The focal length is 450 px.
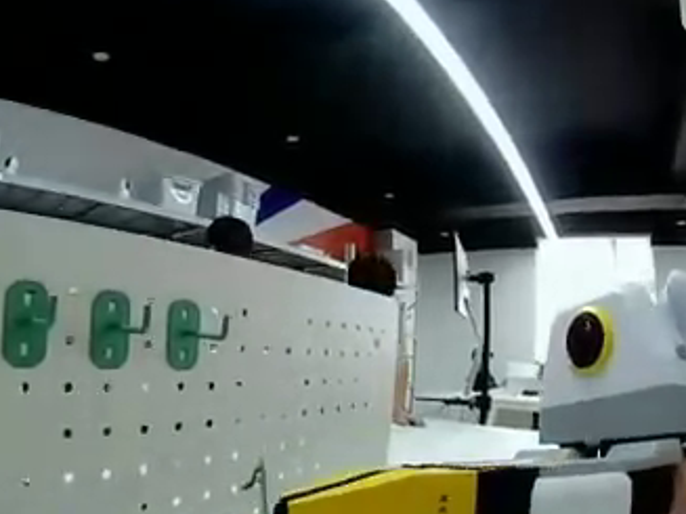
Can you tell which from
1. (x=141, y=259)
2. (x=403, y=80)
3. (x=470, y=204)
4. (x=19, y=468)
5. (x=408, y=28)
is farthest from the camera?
(x=470, y=204)

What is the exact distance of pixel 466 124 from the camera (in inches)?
135.34

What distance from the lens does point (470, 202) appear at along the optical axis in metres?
4.824

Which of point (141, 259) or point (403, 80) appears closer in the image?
point (141, 259)

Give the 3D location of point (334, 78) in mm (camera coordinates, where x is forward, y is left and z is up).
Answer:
(2876, 11, 1223)

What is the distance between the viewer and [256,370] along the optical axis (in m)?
0.313

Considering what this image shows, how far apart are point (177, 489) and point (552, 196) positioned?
5.091 meters

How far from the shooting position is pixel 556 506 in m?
0.091

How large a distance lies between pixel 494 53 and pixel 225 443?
10.033 feet

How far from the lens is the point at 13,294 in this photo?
17.5 centimetres

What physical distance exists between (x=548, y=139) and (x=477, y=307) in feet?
7.277

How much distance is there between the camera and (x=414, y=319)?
17.918 ft

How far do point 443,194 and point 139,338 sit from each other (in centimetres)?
463.3

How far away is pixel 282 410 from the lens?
33.2 cm

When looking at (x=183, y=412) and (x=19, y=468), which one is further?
(x=183, y=412)

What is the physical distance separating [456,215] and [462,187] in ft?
1.678

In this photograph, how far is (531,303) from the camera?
5.318 meters

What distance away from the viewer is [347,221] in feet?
16.675

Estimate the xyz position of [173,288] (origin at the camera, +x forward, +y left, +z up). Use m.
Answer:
(0.259, 0.104, -0.018)

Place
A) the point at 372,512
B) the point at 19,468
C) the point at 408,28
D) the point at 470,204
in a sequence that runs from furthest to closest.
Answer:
the point at 470,204 > the point at 408,28 > the point at 19,468 > the point at 372,512

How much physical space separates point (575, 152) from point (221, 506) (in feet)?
14.283

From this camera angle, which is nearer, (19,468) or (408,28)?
(19,468)

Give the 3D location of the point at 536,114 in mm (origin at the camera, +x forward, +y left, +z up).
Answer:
(3268, -1600, 1207)
